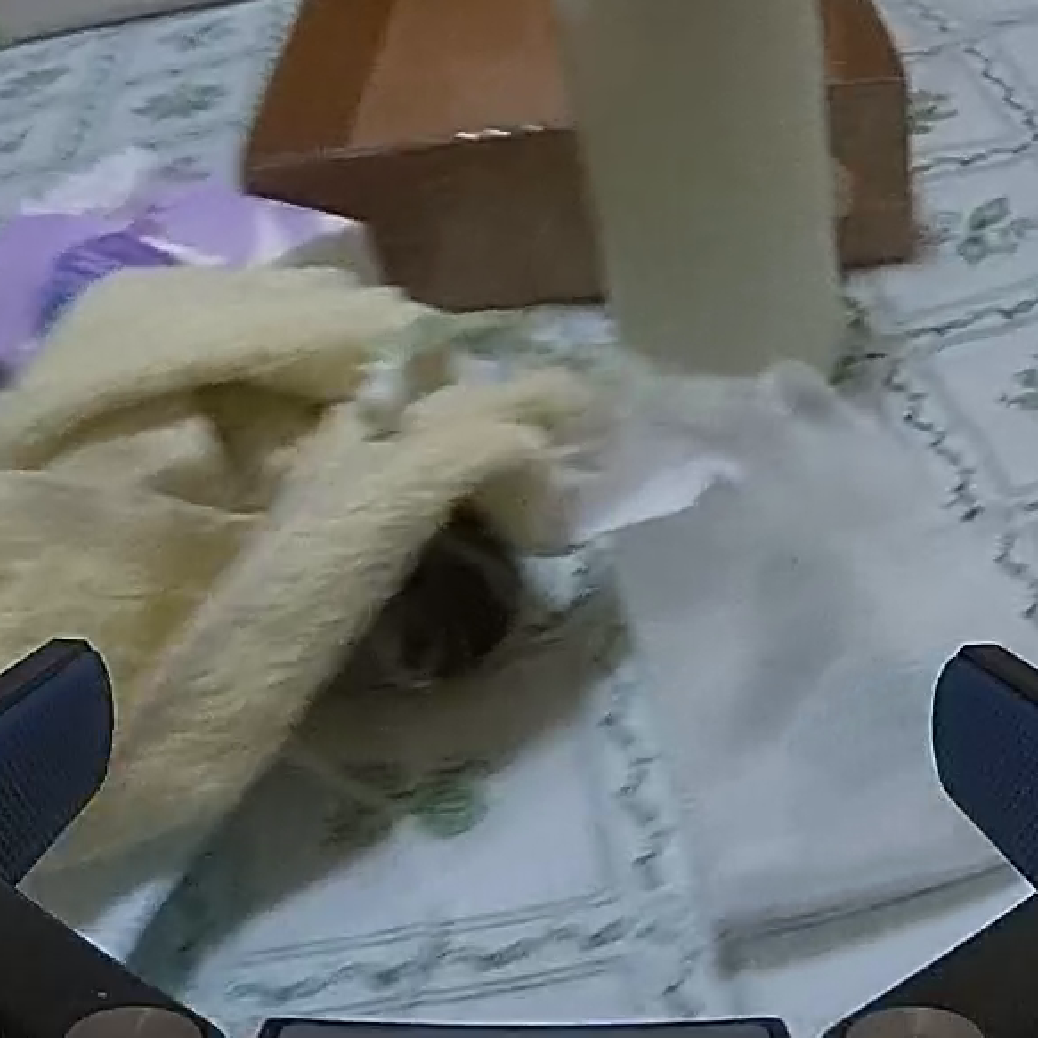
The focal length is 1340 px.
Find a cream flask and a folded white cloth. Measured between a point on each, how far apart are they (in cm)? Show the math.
Cream flask: at (705, 70), depth: about 31.6 cm
Folded white cloth: at (812, 675), depth: about 25.4 cm
Gap across the image: about 13.2 cm
Depth gap = 31.6 - 25.4 = 6.2 cm
Distance = sqrt(gap across the image^2 + depth gap^2) = sqrt(13.2^2 + 6.2^2) = 14.6 cm
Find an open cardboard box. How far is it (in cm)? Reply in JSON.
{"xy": [456, 70], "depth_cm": 59.3}
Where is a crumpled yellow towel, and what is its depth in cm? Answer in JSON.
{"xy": [243, 462], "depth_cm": 28.9}
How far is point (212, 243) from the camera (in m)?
0.365
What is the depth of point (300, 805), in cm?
28.5
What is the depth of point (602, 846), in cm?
26.4
